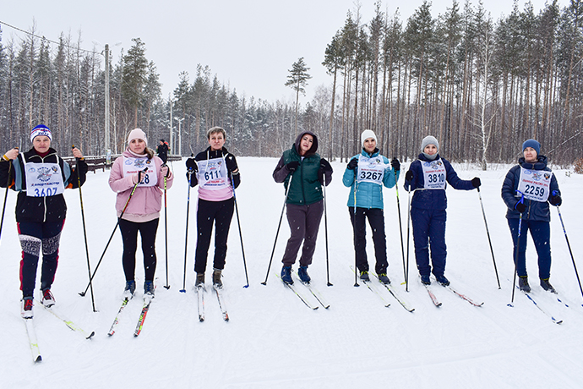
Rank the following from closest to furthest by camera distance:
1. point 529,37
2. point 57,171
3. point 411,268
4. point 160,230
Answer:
point 57,171 → point 411,268 → point 160,230 → point 529,37

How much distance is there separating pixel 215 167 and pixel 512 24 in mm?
27659

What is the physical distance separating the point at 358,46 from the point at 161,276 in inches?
1023

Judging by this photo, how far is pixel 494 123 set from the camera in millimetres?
26561

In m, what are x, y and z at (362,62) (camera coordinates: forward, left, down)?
(26.36, -5.67, -10.63)

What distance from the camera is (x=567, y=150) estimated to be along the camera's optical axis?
19586 millimetres

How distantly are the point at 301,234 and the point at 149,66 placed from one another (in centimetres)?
4649

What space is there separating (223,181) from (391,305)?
2.36m

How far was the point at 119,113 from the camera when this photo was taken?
41.2 metres

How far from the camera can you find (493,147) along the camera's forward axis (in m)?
25.1

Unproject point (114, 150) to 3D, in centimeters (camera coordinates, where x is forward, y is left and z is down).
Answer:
(3725, 2003, -503)

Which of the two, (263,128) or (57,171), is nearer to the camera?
(57,171)

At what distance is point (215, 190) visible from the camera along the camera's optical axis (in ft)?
12.8

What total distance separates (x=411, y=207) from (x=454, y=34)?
23.6 metres

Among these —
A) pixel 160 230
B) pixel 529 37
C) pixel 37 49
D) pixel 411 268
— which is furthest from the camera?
pixel 37 49

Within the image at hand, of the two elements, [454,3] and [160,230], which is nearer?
[160,230]

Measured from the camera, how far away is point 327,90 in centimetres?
4622

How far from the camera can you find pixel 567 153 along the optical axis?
64.3ft

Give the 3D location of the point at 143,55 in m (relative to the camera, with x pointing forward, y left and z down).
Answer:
(35.84, 16.25, -15.24)

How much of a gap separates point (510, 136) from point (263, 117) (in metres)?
47.1

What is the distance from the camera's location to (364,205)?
4.18 metres

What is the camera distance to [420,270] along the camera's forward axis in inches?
165
